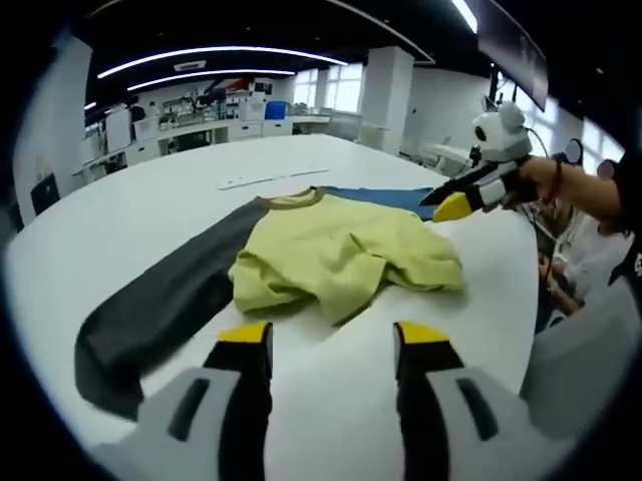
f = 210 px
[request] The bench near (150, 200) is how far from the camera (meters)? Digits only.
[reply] 0.343
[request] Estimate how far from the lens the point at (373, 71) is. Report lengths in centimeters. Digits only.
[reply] 328.0
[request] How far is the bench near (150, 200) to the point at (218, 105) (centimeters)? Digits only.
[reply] 550.2
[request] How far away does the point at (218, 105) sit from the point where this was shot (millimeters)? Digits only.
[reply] 4046
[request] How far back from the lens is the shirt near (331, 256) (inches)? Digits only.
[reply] 8.3
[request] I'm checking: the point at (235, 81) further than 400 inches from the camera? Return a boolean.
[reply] False
